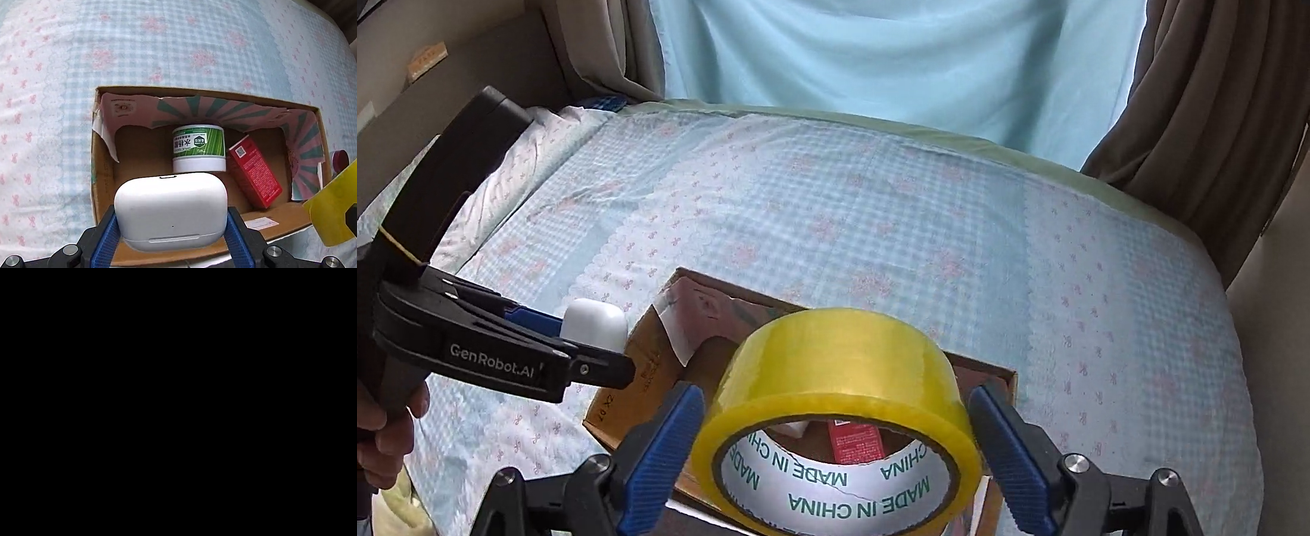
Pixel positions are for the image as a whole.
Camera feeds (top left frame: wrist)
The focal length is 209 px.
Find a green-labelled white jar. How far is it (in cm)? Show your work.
Location: (198, 150)
Edges: (172, 149), (225, 147)
Size in the image = √((225 − 172)² + (149 − 147)²) = 53 px
Physical size ≈ 6.4 cm
Distance = focal length × physical size ÷ size in the image = 209 × 6.4 ÷ 53 = 25.2 cm
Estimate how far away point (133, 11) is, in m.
0.311
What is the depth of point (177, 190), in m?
0.091
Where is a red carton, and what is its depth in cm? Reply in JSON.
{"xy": [255, 173], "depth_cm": 27.3}
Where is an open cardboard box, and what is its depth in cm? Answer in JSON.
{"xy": [102, 167], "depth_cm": 19.8}
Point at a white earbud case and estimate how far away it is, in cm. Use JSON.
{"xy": [171, 213], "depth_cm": 9.0}
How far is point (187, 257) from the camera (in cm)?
17.9
